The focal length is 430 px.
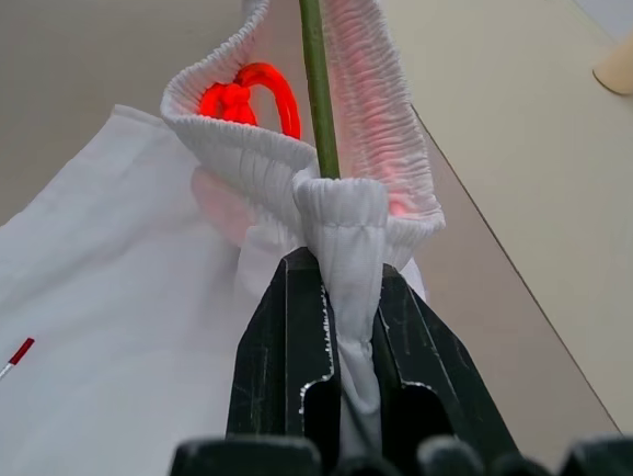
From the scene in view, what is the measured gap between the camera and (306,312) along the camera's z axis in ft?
0.21

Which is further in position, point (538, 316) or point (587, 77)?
point (587, 77)

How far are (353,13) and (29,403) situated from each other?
0.22 m

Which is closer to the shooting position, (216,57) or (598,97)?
(216,57)

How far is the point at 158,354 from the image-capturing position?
225 mm

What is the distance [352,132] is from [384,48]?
0.03 m

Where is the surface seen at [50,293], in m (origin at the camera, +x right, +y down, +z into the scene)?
(-0.142, 0.030, 0.224)

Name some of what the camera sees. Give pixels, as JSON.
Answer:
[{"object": "wire", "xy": [314, 74]}]

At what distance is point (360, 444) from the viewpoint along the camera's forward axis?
0.206ft

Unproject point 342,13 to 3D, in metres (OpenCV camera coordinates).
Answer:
(0.008, -0.072, 0.138)

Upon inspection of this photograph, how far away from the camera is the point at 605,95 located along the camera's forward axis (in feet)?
1.81

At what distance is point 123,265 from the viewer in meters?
0.24

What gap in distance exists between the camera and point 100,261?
24.0 centimetres

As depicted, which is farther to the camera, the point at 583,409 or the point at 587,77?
the point at 587,77

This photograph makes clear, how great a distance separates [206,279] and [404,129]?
0.16 m

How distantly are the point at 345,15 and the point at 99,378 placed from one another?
0.650 ft

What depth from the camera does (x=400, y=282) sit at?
2.82 inches

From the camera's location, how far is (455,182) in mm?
370
